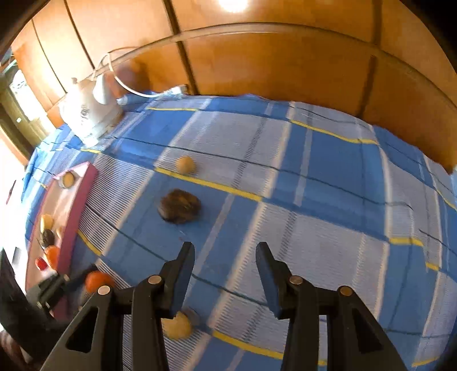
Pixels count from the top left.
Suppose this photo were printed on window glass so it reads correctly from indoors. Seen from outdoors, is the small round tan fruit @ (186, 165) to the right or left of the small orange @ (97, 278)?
left

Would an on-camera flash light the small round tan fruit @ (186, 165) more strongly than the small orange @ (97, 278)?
no

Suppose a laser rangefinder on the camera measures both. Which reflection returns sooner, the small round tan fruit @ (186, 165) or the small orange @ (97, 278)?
the small orange

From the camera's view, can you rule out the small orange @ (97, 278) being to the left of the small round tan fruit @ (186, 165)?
no

